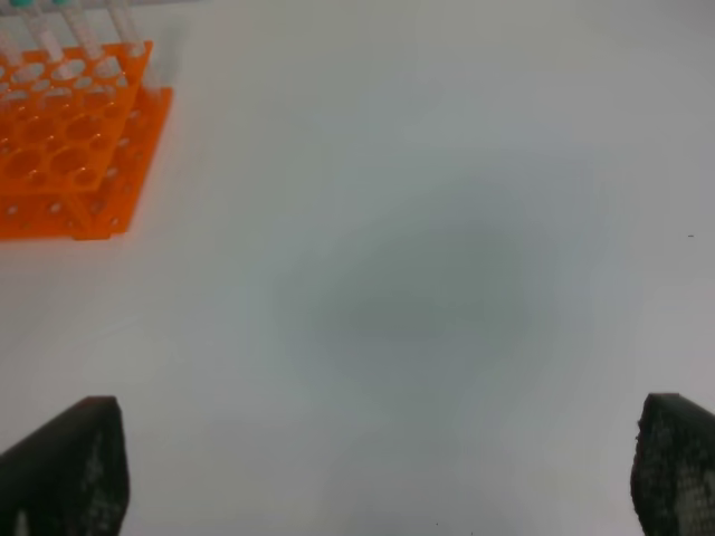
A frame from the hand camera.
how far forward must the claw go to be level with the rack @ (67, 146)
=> Around 39.9 centimeters to go.
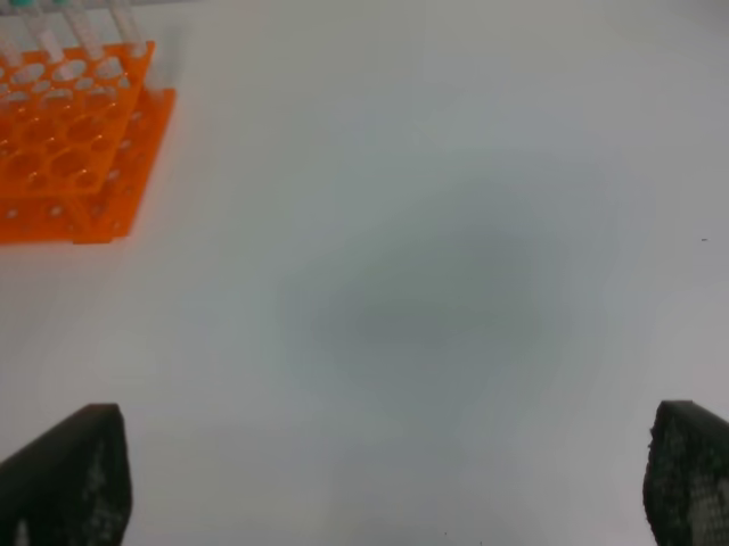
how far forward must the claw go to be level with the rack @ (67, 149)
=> Around 39.5 centimeters to go.
